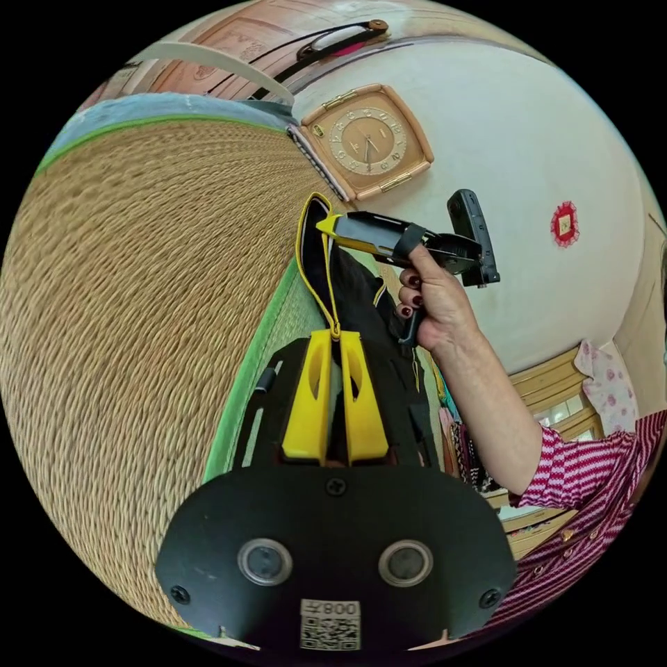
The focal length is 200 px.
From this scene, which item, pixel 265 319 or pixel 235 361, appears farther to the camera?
pixel 265 319

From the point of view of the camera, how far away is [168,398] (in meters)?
0.07

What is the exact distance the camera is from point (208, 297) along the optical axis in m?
0.10

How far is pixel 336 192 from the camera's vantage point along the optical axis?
41.2 centimetres

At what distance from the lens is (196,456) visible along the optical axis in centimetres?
6.7

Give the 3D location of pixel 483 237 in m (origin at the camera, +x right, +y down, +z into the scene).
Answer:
(0.159, -0.109, 0.154)

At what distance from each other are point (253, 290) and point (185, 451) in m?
0.11

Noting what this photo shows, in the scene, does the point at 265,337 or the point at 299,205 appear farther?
the point at 299,205

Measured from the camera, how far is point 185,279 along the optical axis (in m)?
0.09

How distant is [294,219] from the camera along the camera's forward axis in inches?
8.30

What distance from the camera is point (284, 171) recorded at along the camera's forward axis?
23.0 cm

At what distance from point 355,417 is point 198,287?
0.11 meters

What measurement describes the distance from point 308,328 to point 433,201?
0.63 m

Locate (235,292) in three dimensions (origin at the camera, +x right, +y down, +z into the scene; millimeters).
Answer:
(-66, -31, 117)

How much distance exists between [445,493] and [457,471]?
782 mm

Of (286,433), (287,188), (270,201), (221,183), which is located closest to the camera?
(286,433)

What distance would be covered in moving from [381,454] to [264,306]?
0.399 ft

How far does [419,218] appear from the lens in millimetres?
540

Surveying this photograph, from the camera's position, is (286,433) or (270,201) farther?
(270,201)

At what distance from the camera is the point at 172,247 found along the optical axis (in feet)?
0.27

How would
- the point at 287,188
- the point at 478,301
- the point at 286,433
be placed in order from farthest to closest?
1. the point at 478,301
2. the point at 287,188
3. the point at 286,433

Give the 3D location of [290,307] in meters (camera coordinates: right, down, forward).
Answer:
(-0.037, -0.027, 0.159)
